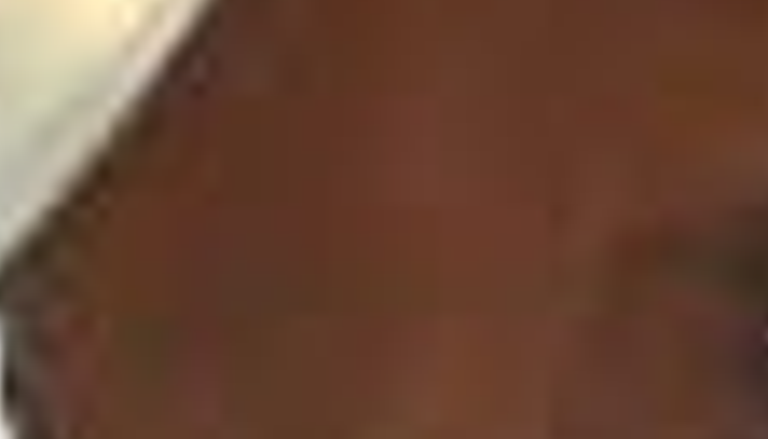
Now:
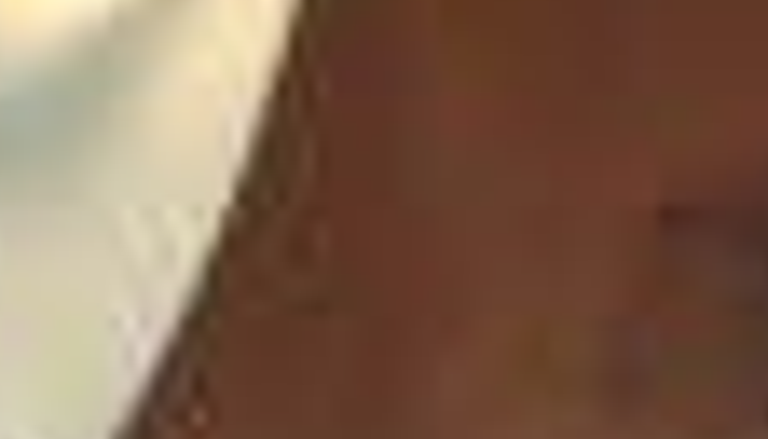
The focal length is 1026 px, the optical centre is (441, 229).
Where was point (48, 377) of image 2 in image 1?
out of view
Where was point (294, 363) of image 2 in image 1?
[257, 368]
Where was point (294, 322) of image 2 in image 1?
[260, 324]
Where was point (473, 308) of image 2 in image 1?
[439, 328]
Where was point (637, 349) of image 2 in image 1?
[600, 388]
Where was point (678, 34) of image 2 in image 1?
[655, 66]
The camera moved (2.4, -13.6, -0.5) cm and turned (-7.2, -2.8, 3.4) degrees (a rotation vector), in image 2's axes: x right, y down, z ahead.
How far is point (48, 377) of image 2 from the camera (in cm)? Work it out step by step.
Same point in image 1: out of view, so can't triangulate
Estimated depth ≈ 27.5 cm
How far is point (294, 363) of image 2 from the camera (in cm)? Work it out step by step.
Same point in image 1: (257, 368)
Lens distortion: small
Without the rotation = (257, 368) rotated by (7.2, 2.8, -3.4) degrees = (314, 247)
Shift in y = 247 − 363 = -116 px
Pixels from centre = 247 − 229 = 18 px
Depth = (focal length × move down − pixels from centre × move ahead) / shift = (1026 × (-13.6) − 18 × (-0.5)) / (-116) = (-13953.6 − (-9)) / (-116) = -13944.6 / (-116) = 120.2 cm
